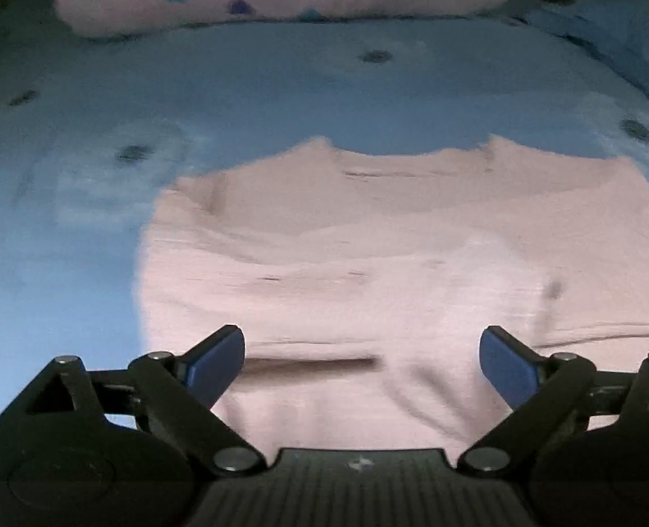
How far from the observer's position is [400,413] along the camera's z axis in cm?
22.5

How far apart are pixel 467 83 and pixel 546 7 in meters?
0.44

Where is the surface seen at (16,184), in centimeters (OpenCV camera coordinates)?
(-36.1, -8.2, 39.1)

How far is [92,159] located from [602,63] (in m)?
0.78

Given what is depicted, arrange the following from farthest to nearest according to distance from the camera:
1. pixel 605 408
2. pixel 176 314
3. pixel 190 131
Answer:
pixel 190 131
pixel 176 314
pixel 605 408

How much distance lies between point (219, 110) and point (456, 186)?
285 mm

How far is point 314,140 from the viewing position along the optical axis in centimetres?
37.1

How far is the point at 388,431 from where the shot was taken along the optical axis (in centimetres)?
21.7

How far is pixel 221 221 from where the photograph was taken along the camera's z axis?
33.1 centimetres

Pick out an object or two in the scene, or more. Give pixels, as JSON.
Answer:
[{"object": "small pale pink knitted cardigan", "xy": [409, 263]}]

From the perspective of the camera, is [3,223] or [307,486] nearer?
[307,486]

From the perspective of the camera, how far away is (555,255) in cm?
28.7

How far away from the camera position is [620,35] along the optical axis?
536 mm

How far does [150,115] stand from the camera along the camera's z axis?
0.46m

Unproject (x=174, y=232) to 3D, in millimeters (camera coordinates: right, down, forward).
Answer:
(-112, -21, 300)

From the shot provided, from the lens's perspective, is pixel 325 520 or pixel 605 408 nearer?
pixel 325 520

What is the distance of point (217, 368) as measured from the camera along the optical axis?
12.4cm

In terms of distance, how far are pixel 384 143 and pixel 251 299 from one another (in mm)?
225
